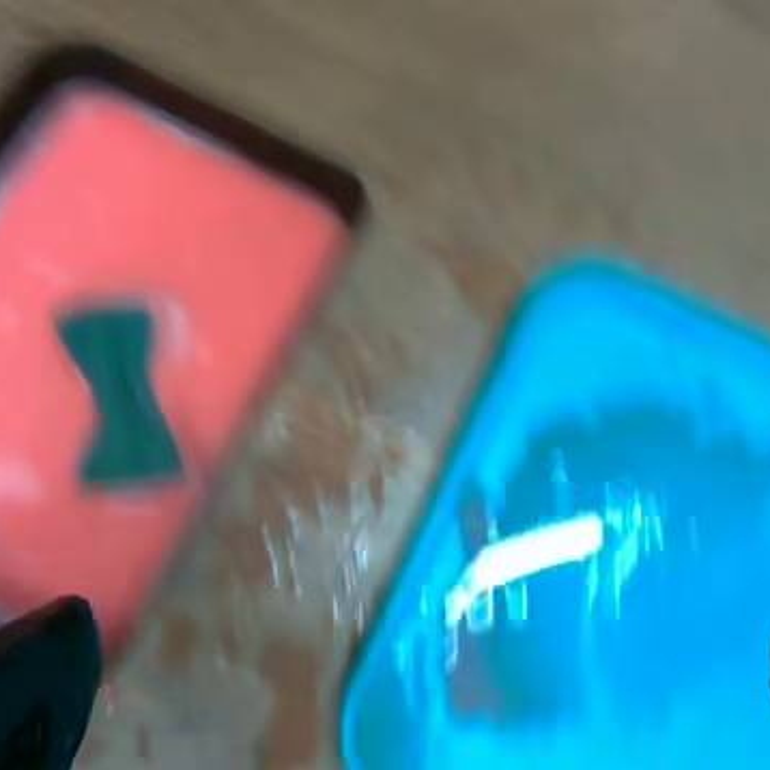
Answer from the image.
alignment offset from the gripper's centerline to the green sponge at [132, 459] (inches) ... 5.8 left; 4.1 down
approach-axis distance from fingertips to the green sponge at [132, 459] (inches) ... 8.5
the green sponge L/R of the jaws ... left
